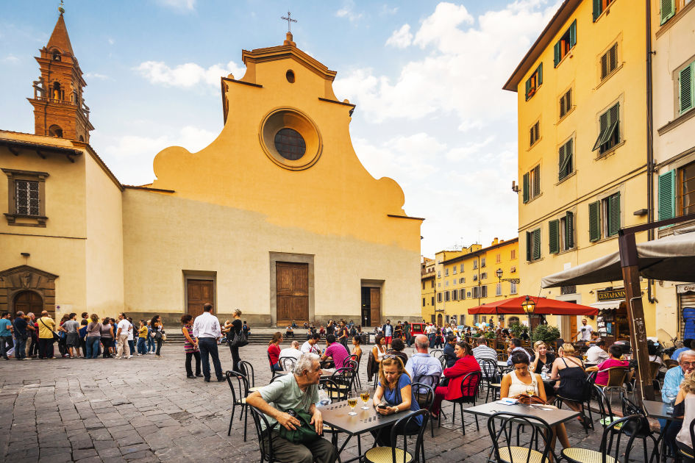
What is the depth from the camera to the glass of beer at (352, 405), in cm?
399.2
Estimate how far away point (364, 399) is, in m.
4.076
